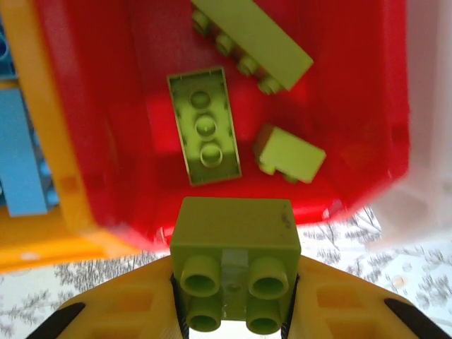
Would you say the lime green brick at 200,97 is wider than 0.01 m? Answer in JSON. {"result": true}
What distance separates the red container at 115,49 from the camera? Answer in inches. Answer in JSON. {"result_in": 4.9}
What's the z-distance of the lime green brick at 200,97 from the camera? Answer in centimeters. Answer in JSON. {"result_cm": 15.4}
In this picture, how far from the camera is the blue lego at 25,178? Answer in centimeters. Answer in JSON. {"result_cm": 13.9}
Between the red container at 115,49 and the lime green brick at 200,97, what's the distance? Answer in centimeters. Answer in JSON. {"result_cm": 4.9}
